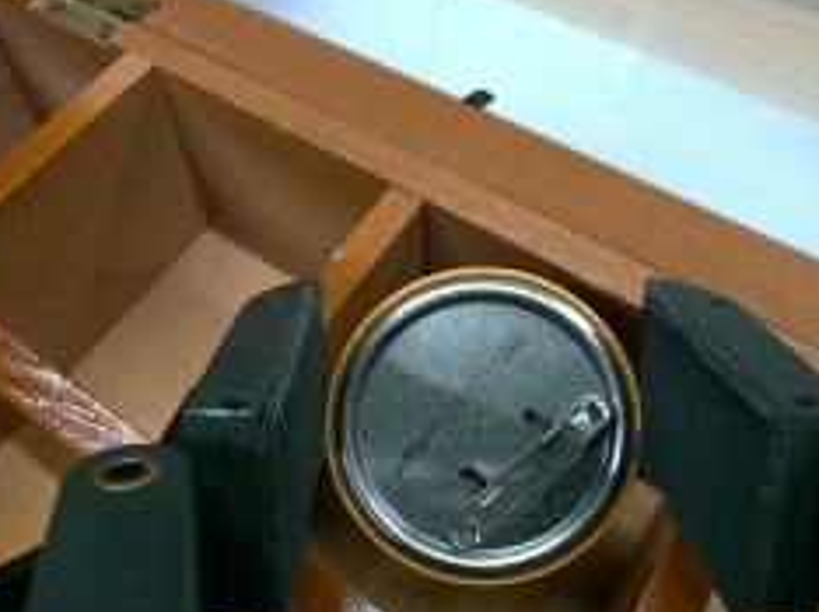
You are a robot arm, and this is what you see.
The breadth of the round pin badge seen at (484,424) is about 0.037 m.
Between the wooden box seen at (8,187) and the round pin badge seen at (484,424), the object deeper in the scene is the wooden box.
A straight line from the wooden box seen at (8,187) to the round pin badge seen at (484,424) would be 0.096 m long.
